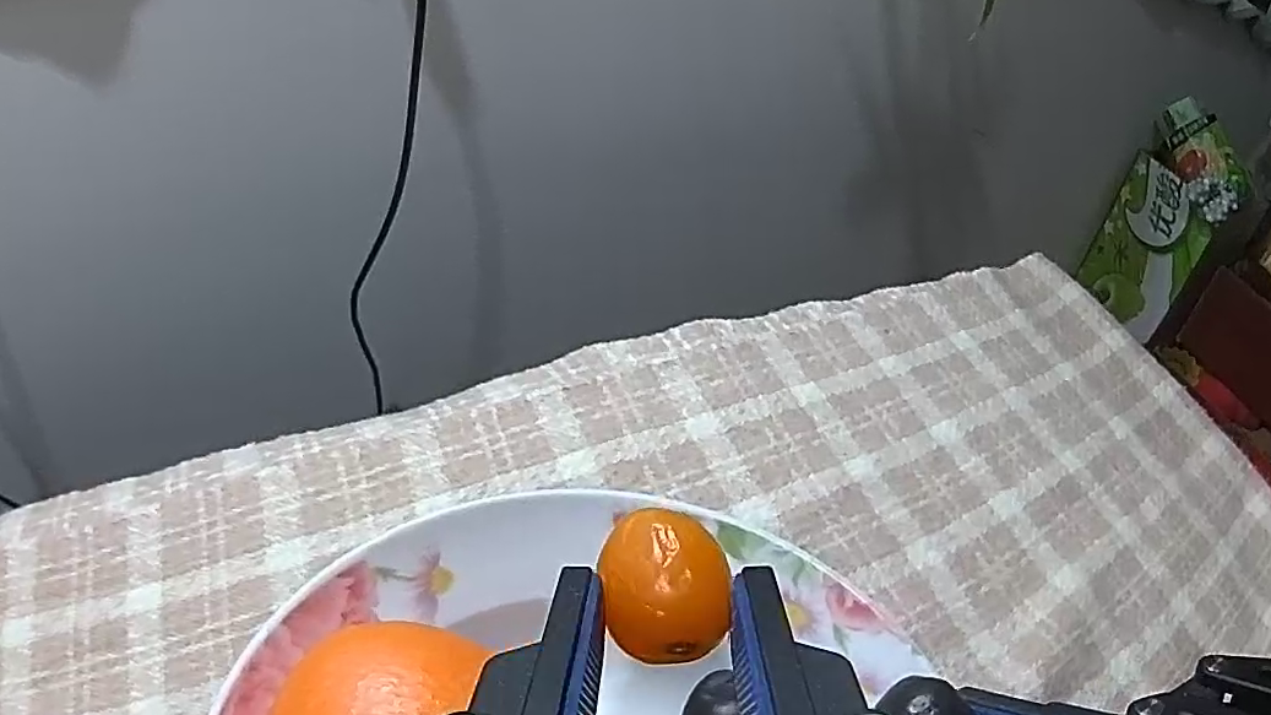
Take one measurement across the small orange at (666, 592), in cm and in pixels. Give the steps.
Actual span ≈ 2.7 cm
Edges: (650, 506), (680, 662)
Apparent span = √((680 - 650)² + (662 - 506)²) = 159 px
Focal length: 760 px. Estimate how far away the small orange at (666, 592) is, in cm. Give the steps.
Depth = focal length · actual span / apparent span = 760 · 2.7 / 159 = 12.9 cm
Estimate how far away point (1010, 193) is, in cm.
59.3
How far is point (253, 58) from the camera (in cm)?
26.8
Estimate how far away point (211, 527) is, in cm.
20.3
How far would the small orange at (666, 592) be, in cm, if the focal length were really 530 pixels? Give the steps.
Depth = focal length · actual span / apparent span = 530 · 2.7 / 159 = 9.0 cm
